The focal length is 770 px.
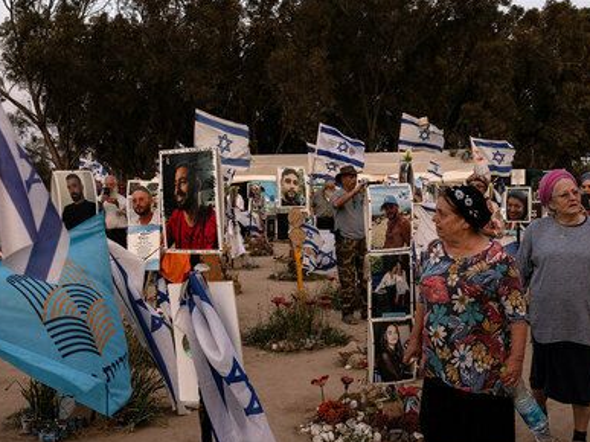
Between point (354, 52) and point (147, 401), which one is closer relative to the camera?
point (147, 401)

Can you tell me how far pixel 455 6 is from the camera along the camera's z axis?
3055cm

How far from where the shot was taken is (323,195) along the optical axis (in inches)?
455

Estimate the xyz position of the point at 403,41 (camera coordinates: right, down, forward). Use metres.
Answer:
(4.30, -7.07, 30.36)

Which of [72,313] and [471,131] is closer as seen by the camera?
[72,313]

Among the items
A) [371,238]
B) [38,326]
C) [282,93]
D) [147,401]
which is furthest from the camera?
[282,93]

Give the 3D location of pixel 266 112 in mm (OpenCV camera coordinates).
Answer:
(-1200, -4667, 33428)

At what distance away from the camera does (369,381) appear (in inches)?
221

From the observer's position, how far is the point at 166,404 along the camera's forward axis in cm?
632

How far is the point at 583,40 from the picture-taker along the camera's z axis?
3156 cm

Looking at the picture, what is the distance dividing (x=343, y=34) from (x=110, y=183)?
21.4m

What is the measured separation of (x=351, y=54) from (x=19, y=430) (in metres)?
26.9

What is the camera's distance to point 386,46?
30.7m

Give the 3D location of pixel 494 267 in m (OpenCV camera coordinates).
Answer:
(0.97, 0.23, 3.65)

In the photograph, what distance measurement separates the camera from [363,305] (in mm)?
9889

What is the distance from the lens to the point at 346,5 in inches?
1185

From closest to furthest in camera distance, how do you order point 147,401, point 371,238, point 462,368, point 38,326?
point 462,368, point 38,326, point 147,401, point 371,238

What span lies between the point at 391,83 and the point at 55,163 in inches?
556

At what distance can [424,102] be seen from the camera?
31.2 m

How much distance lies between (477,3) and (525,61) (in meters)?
3.19

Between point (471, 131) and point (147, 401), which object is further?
point (471, 131)

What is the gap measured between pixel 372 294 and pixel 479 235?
7.08 feet

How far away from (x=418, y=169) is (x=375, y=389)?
56.5ft
